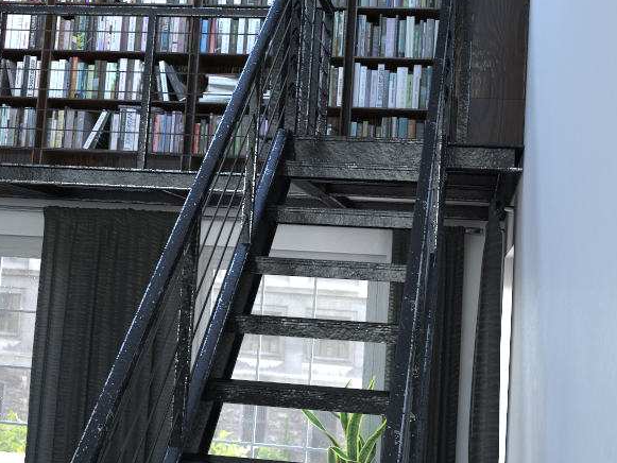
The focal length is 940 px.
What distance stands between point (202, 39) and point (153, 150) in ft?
2.28

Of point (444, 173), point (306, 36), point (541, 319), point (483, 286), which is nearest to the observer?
point (541, 319)

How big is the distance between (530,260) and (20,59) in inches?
165

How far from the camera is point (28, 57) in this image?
18.4ft

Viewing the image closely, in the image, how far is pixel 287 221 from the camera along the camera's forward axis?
3.07m

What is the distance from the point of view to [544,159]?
222cm

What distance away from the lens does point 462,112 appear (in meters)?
3.33

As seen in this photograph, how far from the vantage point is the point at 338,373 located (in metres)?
5.54

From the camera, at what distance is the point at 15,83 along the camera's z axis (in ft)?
18.5

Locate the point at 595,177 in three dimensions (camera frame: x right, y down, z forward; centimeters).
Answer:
(38, -7, 122)

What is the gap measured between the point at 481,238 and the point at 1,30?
283 cm

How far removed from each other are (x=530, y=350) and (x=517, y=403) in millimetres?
571

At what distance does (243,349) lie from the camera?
5654 mm

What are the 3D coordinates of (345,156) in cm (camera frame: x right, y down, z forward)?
(13, -27, 334)

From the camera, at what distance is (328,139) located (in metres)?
3.34

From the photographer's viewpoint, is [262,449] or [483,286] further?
[262,449]

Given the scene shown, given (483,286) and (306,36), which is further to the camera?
(306,36)

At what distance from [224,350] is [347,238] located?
2.82 metres

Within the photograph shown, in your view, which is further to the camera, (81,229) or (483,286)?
(81,229)

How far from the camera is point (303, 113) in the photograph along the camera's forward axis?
4.02 m

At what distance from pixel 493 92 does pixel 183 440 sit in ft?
5.76

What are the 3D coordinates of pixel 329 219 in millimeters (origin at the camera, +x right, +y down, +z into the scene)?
(69, -40, 3044)

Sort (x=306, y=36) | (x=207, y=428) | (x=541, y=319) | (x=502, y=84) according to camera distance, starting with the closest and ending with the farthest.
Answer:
1. (x=541, y=319)
2. (x=207, y=428)
3. (x=502, y=84)
4. (x=306, y=36)
